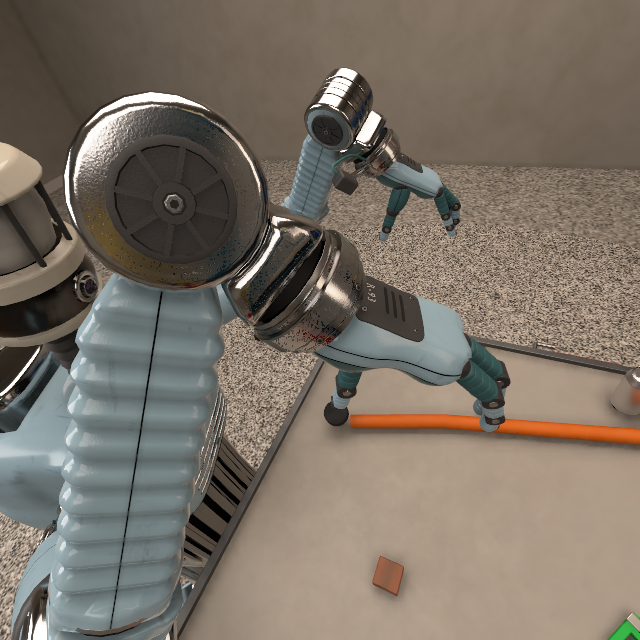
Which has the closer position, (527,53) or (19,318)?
(19,318)

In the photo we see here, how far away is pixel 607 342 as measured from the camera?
1.938 metres

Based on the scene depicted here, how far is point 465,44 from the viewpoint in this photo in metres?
2.929

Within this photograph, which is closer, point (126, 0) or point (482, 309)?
point (482, 309)

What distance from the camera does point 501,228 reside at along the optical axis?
2766 mm

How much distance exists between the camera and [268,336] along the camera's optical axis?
0.174 m

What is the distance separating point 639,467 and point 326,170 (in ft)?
2.682

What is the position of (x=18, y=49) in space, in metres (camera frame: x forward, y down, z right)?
(4.514, -3.276, -3.651)

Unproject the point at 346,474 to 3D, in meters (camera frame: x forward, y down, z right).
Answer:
(0.807, 0.335, 0.057)

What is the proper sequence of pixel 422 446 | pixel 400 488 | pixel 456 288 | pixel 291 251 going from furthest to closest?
pixel 456 288 > pixel 422 446 > pixel 400 488 > pixel 291 251

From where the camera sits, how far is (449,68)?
10.104ft

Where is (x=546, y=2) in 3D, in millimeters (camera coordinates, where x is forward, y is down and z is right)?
(2590, -2206, 1574)

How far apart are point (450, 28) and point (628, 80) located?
1.343 meters

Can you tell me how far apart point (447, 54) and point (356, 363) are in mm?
3713

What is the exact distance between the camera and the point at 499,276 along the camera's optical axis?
241.0 cm

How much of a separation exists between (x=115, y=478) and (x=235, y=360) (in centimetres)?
214.1

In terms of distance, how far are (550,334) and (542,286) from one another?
401mm

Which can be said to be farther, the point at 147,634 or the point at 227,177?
the point at 147,634

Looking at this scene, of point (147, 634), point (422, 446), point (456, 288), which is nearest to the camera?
point (147, 634)

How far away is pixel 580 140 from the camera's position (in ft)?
10.020

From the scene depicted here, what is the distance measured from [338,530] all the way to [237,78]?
4399mm

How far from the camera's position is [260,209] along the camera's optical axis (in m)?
0.135

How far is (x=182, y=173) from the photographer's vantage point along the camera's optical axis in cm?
12.2
